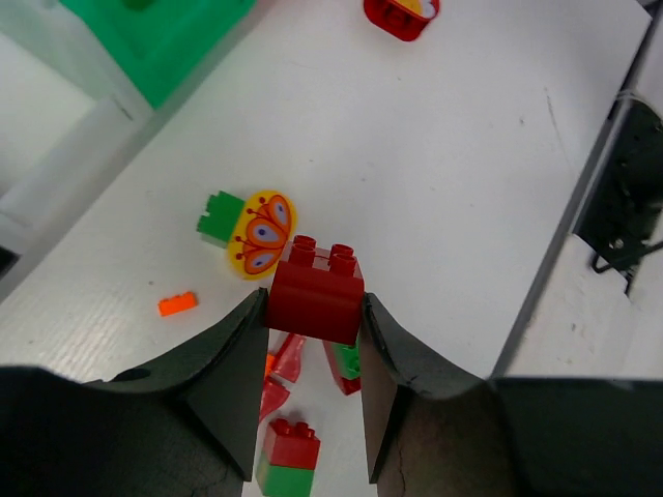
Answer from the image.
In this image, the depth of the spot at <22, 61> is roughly 27.0 centimeters.
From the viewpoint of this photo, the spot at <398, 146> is 36.2 centimeters away.
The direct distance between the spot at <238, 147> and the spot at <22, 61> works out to 15.1 centimeters.
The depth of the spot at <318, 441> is 27.5 centimeters.
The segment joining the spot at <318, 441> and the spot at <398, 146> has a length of 24.9 centimeters.
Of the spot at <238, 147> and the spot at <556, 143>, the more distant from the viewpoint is the spot at <556, 143>.
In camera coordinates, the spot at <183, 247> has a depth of 29.1 centimeters.
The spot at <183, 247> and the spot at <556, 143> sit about 38.9 centimeters from each other.
